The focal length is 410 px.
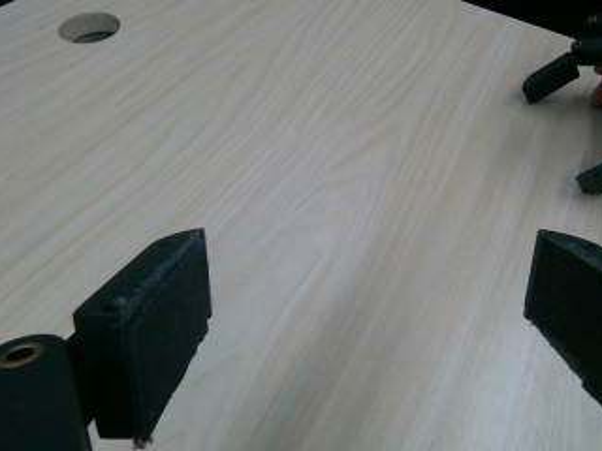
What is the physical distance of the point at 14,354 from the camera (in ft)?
0.212

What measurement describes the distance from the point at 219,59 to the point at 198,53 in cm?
1.9

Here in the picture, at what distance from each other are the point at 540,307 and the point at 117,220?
0.231 metres

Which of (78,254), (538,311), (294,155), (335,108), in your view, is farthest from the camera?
(335,108)

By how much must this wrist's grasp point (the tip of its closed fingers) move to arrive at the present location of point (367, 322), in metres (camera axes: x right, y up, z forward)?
(0.017, -0.045, 0.104)

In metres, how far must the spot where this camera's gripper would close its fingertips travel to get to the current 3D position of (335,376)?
0.111

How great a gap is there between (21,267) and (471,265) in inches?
9.97

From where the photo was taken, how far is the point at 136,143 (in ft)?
0.938

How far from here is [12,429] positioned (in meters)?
0.050

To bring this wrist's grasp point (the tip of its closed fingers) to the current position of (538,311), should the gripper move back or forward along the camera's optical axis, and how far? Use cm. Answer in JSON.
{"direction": "back", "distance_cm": 2.4}

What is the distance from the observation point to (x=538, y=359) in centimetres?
20.4

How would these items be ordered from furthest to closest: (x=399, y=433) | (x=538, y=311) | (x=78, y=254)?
(x=78, y=254) > (x=399, y=433) > (x=538, y=311)

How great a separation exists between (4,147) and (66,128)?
0.127 feet

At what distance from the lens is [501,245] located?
0.800 feet

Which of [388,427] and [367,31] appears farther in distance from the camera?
[367,31]

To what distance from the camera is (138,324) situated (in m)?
0.067

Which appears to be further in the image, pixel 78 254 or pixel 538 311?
pixel 78 254

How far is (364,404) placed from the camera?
19.2 cm

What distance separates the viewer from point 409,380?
0.199 metres

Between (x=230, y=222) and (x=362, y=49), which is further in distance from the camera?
(x=362, y=49)

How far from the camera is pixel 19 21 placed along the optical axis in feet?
1.204

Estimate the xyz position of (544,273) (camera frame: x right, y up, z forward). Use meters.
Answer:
(0.053, -0.011, 0.085)

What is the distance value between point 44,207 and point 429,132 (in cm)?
26.2

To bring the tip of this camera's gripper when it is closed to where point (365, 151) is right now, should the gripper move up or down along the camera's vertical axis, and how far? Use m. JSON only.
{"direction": "up", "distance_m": 0.059}

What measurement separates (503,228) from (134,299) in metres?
0.241

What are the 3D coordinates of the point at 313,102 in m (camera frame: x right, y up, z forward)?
(0.010, 0.095, 0.315)

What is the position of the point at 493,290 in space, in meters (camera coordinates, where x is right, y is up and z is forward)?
(0.111, -0.037, 0.227)
